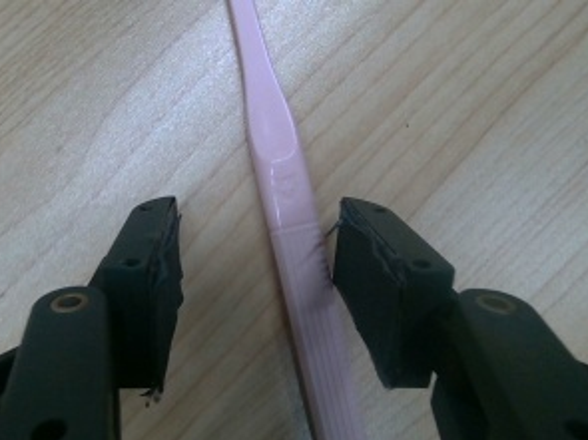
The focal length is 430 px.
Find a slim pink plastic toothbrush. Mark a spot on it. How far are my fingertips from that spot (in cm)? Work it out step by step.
Where the fingertips would meet: pixel (270, 246), depth ≈ 11.2 cm
Slim pink plastic toothbrush: pixel (286, 186), depth ≈ 11.4 cm
Forward = object depth - fingertip depth = 11.4 - 11.2 = 0.2 cm
Right of the fingertips ≈ 0.4 cm
Down from the fingertips ≈ -1.6 cm
Straight-line distance = sqrt(forward^2 + right^2 + down^2) = sqrt(0.2^2 + 0.4^2 + (-1.6)^2) = 1.7 cm
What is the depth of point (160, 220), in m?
0.088
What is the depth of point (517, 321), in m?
0.067
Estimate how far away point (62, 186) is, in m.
0.110
